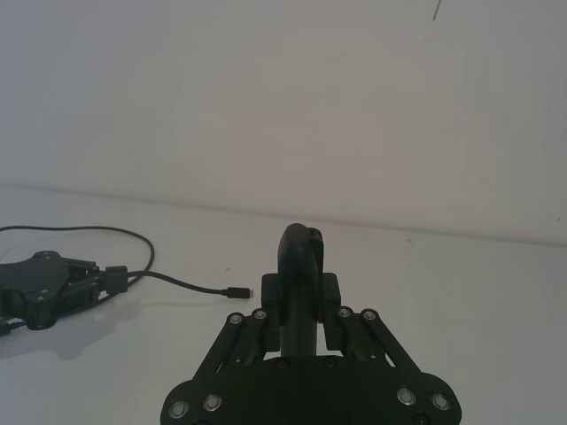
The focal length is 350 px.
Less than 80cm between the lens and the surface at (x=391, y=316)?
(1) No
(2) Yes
2
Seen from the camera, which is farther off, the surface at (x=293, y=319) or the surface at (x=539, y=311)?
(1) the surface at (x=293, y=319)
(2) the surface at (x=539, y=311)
2
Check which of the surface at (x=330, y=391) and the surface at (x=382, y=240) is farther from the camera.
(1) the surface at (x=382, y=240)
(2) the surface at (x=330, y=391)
1
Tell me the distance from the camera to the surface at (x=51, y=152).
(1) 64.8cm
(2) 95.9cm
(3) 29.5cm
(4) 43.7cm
1
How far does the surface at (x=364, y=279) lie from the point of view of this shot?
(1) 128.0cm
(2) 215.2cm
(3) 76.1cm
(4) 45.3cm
4
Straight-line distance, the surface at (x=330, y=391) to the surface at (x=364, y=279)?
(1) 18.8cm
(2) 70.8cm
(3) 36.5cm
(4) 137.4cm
3
